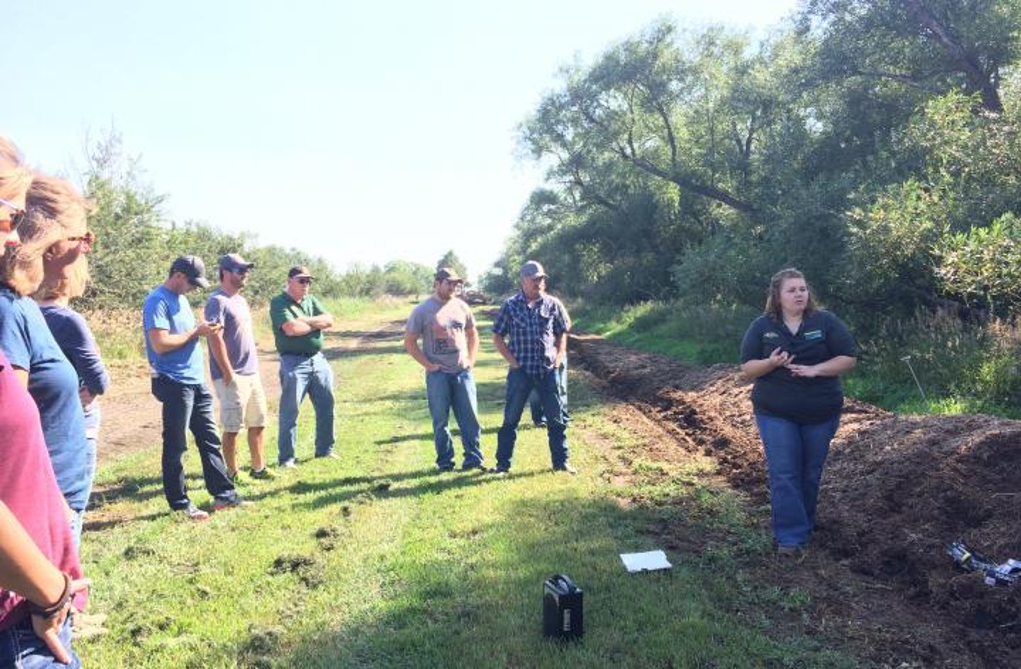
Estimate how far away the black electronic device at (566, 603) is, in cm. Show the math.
Edge pixels: (563, 574), (563, 640)
Actual span: about 35.4 cm
Span in the image = 640 - 574 = 66 px
Focal length: about 660 px
Depth = focal length * actual span / span in the image = 660 * 35.4 / 66 = 354.0 cm
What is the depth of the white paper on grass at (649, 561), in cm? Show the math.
Edge pixels: (621, 563), (668, 558)
Actual span: about 31.6 cm
Span in the image = sqrt((668 - 621)^2 + (563 - 558)^2) = 47 px
Depth = focal length * actual span / span in the image = 660 * 31.6 / 47 = 443.7 cm
